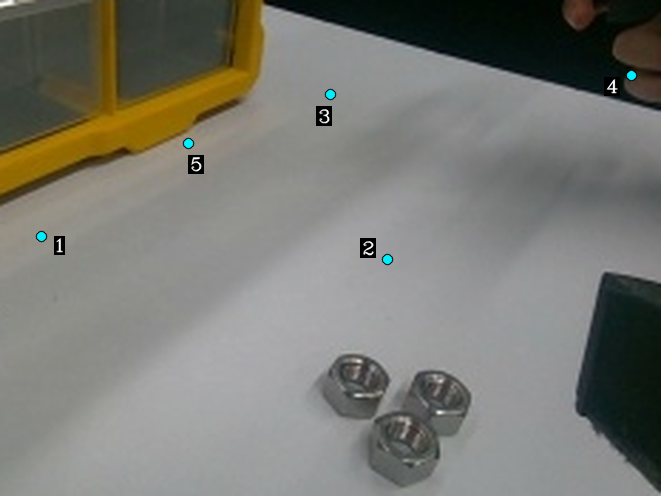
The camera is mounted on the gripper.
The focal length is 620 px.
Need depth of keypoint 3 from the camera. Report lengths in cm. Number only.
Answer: 48.4
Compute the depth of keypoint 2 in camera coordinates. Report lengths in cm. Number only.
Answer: 31.8
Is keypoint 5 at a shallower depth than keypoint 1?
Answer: Nope.
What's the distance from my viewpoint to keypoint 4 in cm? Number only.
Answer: 37.9
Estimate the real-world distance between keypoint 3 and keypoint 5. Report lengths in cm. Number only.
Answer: 14.7
